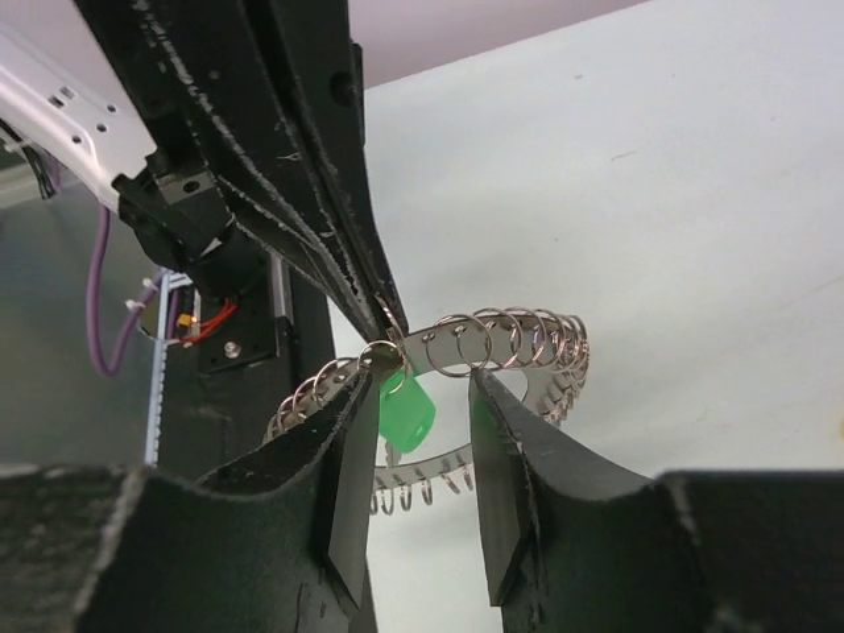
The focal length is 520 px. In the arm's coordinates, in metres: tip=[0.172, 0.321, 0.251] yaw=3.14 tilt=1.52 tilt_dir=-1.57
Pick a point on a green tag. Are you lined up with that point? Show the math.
Green tag: pixel (409, 412)
Where the gripper would land if it went straight down: (494, 552)
Offset right in the image ≈ -0.011 m
Offset up in the image ≈ 0.005 m
Image right, in the arm's axes = (cos(yaw), sin(yaw)) = (cos(3.14), sin(3.14)) = (-1.000, 0.002)
Image up, in the arm's axes = (-sin(yaw), cos(yaw)) = (-0.002, -1.000)
Move = offset right * image right + offset up * image up = -0.011 * (-1.000, 0.002) + 0.005 * (-0.002, -1.000) = (0.011, -0.005) m
New position = tip + move = (0.172, 0.321) + (0.011, -0.005) = (0.183, 0.316) m
Length of the move = sqrt(0.011^2 + (-0.005)^2) = 0.012 m
Lined up (within 0.02 m)? 0.012 < 0.02, so yes
